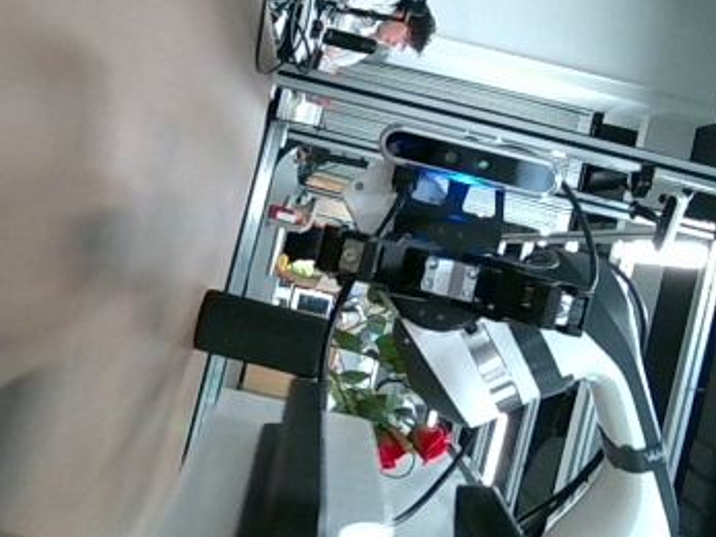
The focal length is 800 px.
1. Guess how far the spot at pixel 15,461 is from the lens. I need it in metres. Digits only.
0.48
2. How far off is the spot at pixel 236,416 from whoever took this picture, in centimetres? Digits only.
24
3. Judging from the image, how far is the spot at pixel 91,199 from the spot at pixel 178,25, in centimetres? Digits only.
19
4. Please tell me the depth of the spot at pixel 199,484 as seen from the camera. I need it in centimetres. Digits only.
21
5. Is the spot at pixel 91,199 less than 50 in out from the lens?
Yes
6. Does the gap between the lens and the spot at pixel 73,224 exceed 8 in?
Yes
